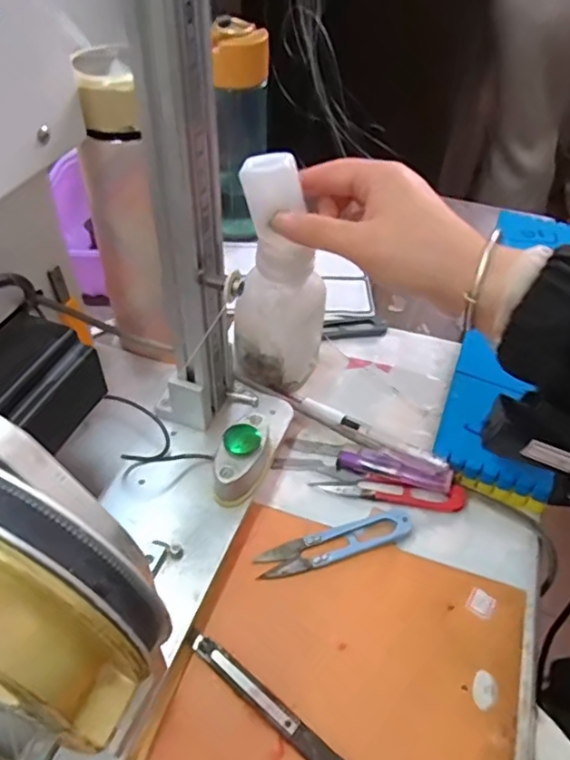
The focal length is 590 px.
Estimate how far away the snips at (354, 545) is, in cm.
36.9
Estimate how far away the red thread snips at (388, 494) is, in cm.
40.1
